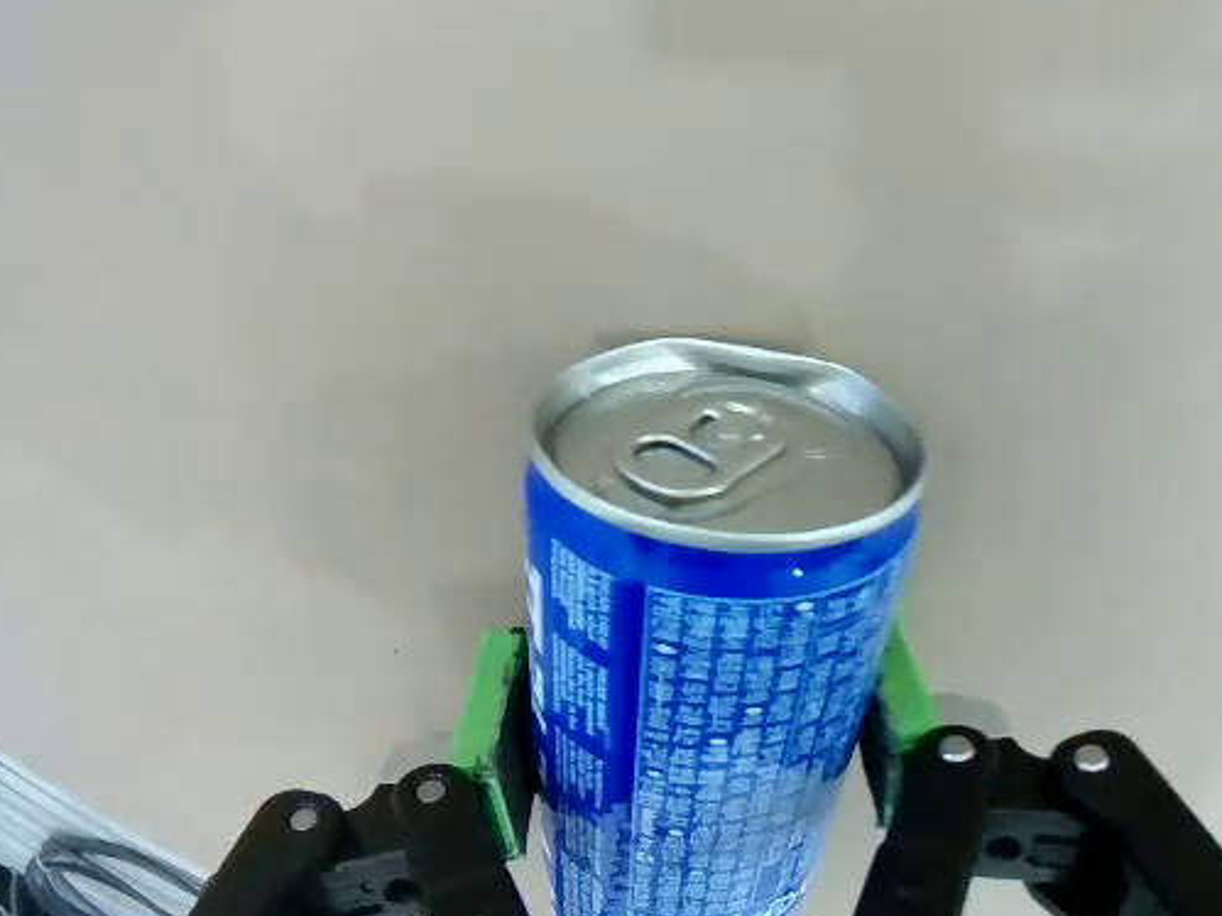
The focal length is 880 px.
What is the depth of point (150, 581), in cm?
17.0
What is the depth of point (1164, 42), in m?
0.114
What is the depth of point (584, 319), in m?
0.138
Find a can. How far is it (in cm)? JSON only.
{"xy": [726, 488], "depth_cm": 10.2}
